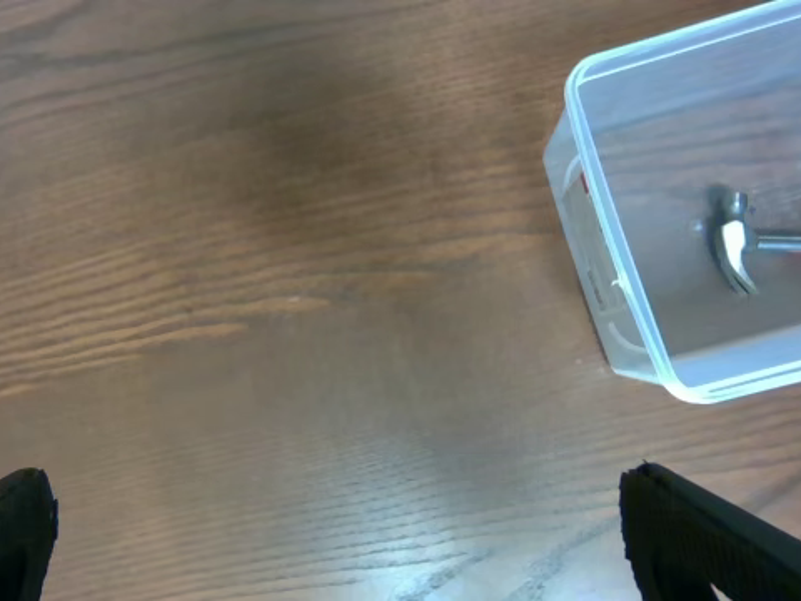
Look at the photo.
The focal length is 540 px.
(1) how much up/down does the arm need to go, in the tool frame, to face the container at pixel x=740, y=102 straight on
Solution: Up: 32 mm
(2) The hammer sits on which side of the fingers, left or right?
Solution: Right
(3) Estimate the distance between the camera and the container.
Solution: ~371 mm
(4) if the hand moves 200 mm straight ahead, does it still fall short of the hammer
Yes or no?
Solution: Yes
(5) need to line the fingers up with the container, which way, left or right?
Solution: Right
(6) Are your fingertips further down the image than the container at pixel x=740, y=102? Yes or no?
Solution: Yes
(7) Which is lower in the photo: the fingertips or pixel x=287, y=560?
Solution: Pixel x=287, y=560
